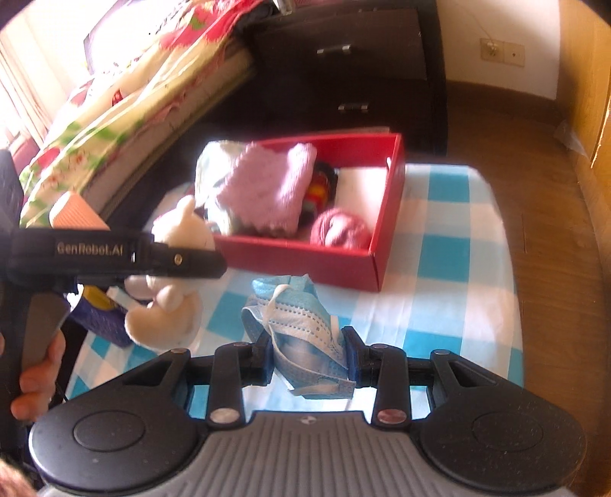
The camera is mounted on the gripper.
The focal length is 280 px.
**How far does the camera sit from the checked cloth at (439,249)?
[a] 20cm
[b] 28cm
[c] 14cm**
b

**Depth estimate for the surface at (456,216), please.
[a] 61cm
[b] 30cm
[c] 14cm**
b

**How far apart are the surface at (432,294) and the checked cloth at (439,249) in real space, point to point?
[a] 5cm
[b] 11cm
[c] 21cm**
a

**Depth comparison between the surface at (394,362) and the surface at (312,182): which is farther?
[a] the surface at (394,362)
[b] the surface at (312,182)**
b

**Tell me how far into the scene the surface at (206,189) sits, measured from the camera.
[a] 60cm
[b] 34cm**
b

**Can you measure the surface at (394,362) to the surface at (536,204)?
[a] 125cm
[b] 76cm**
b

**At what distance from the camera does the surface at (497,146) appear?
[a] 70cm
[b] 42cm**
a

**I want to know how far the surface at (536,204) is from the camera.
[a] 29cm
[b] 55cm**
b

